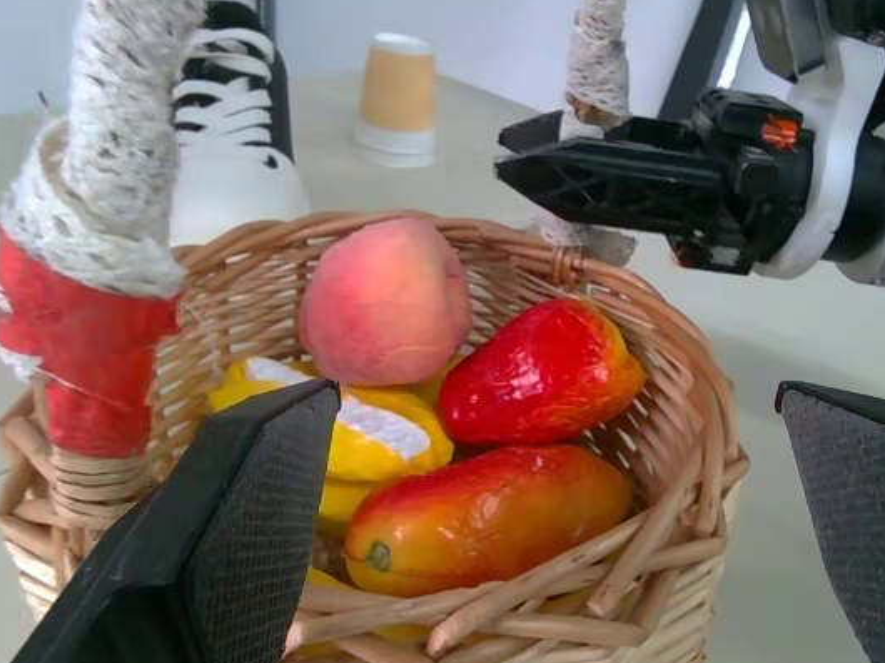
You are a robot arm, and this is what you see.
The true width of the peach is 0.059 m.
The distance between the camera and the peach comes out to 0.223 m.
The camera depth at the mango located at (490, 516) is 0.188 m.
